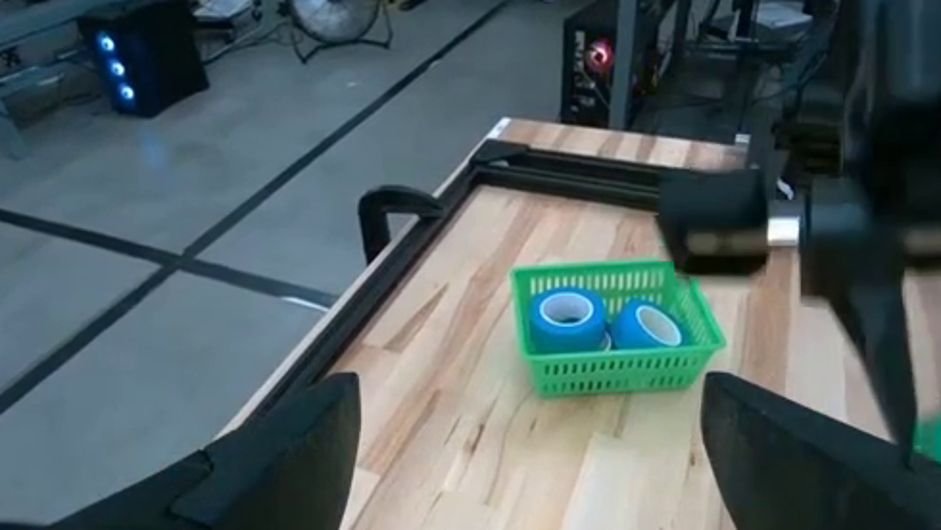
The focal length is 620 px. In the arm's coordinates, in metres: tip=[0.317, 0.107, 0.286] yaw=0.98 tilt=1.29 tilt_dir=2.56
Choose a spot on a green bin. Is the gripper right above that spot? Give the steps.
Green bin: pixel (536, 365)
Spot straight below the gripper: below the picture
Error right in the picture ≈ 0.018 m
Error up in the picture ≈ 0.265 m
Picture right, in the arm's axes = (cos(yaw), sin(yaw)) = (cos(0.98), sin(0.98)) = (0.557, 0.830)
Picture up, in the arm's axes = (-sin(yaw), cos(yaw)) = (-0.830, 0.557)
Move = error right × picture right + error up × picture up = 0.018 × (0.557, 0.830) + 0.265 × (-0.830, 0.557) = (-0.210, 0.163) m
Target = tip + move = (0.317, 0.107) + (-0.210, 0.163) = (0.107, 0.270) m
Distance to move = √((-0.210)² + 0.163²) = 0.266 m
Lined up (within 0.02 m)? 0.266 ≥ 0.02, so no
